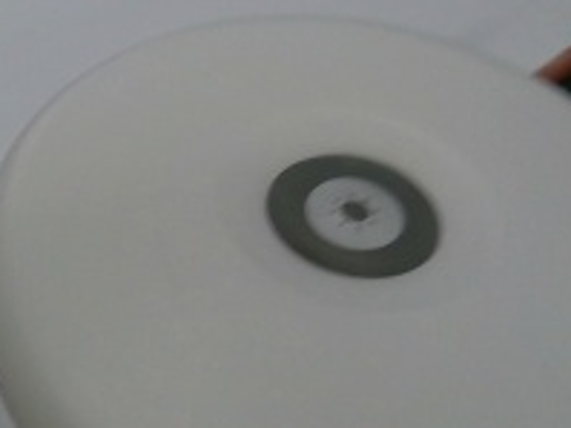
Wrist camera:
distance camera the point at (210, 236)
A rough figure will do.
About 0.07 metres from the camera.
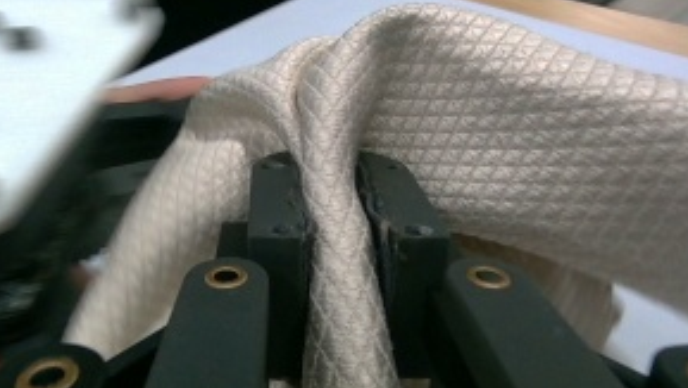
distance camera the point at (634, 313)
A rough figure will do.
About 0.25 metres from the camera.
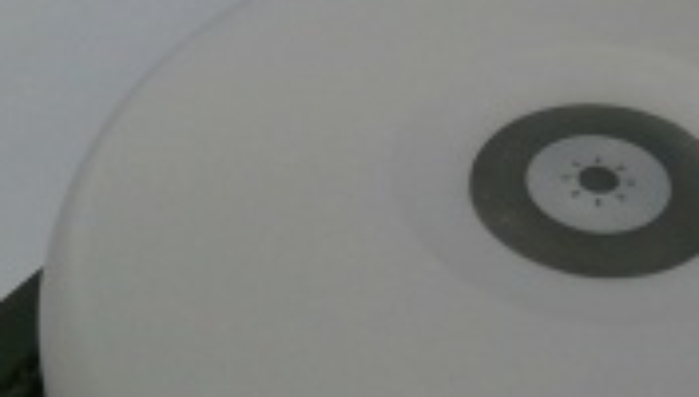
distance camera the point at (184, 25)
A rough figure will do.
About 0.31 metres from the camera.
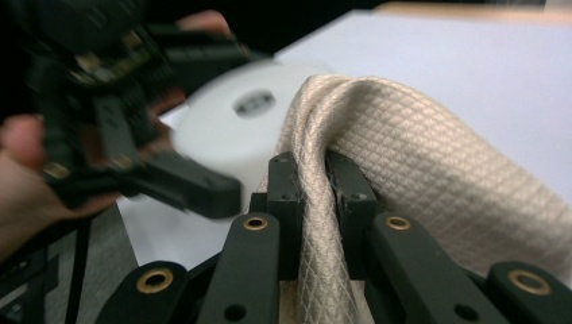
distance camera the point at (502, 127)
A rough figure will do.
About 0.24 metres from the camera.
